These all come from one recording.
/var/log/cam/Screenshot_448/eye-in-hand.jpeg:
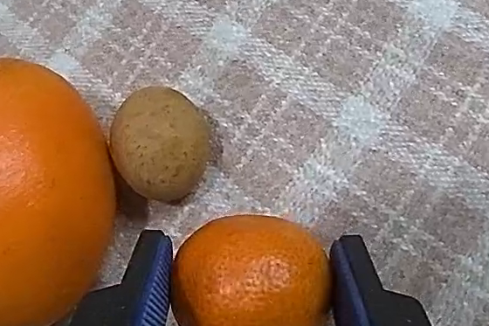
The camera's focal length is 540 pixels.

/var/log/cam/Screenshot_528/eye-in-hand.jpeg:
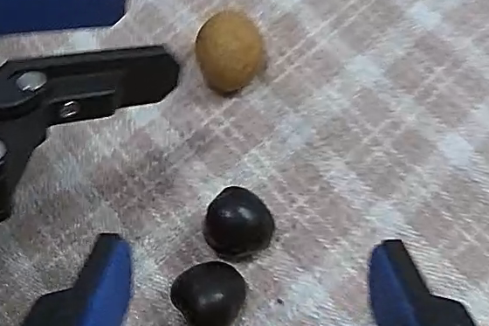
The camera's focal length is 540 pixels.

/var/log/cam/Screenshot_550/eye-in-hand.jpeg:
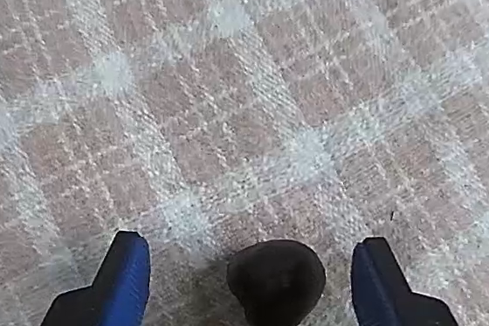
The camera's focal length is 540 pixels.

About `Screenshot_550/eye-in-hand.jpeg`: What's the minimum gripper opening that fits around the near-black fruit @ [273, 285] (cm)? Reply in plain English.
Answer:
I'd estimate 2.4 centimeters.
